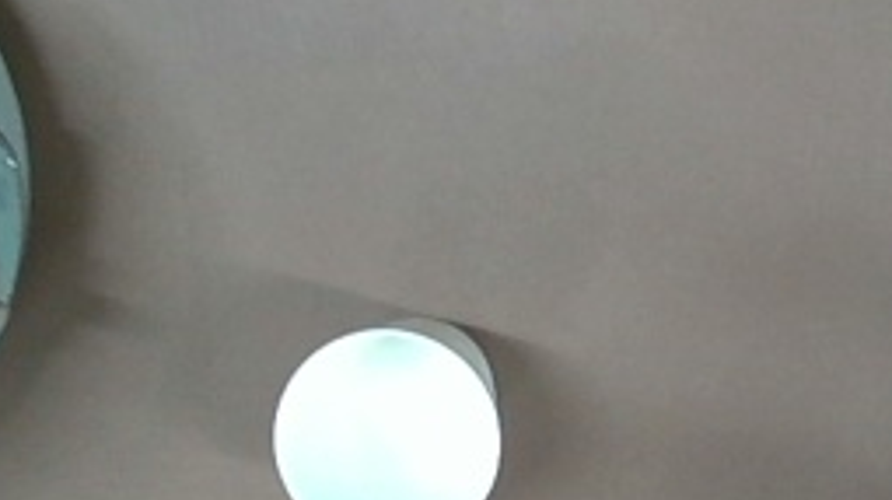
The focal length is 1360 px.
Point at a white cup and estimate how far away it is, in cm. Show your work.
Position in the image: (386, 424)
Edges: (274, 435), (498, 435)
Apparent size = 498 - 274 = 224 px
Real size ≈ 7.6 cm
Distance from the camera = focal length * real size / apparent size = 1360 * 7.6 / 224 = 46.1 cm
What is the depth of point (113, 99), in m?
0.535
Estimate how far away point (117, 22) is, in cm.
53.2
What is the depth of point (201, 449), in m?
0.547
